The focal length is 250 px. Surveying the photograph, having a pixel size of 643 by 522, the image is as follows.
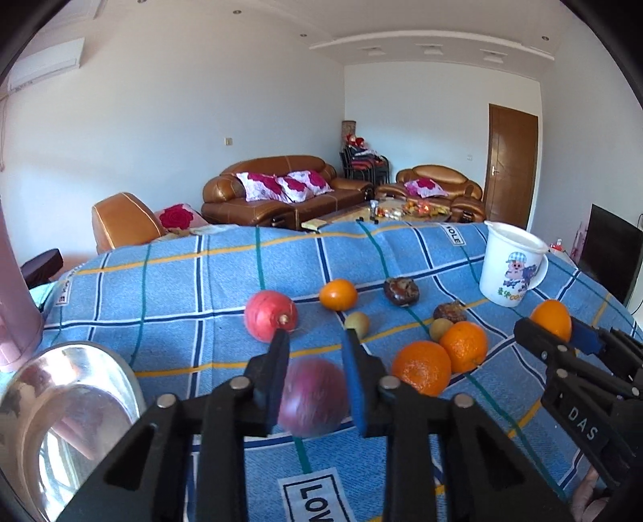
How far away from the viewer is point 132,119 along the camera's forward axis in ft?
4.674

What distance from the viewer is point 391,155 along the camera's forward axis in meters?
3.707

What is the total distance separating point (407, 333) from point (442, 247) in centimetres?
17.4

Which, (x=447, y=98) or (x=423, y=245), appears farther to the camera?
(x=447, y=98)

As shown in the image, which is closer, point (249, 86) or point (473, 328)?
point (473, 328)

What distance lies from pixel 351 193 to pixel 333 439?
3.088 meters

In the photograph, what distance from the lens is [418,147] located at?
3393mm

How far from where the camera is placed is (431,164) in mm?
3196

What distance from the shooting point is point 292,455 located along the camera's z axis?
5.01 inches

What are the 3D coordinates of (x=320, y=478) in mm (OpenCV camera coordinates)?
(4, 126, 113)

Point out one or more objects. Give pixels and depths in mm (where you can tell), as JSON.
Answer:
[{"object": "red fruit", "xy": [269, 315], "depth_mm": 208}, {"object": "dark purple round fruit", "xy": [314, 398], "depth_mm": 115}, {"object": "blue checked cloth", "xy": [181, 305], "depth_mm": 257}, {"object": "pink container", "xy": [12, 305]}, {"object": "shiny metal bowl", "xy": [60, 422]}]

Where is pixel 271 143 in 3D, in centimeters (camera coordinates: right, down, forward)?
(-56.4, -169.3, 283.1)

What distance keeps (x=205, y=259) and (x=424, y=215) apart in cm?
182.4

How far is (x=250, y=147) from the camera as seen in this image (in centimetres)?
261.7

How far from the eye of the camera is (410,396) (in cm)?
6.8

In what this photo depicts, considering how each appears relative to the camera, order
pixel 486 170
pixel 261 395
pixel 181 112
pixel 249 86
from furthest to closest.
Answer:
1. pixel 486 170
2. pixel 249 86
3. pixel 181 112
4. pixel 261 395

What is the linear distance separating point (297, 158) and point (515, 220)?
3.566m

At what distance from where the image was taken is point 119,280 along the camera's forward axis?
24.6cm
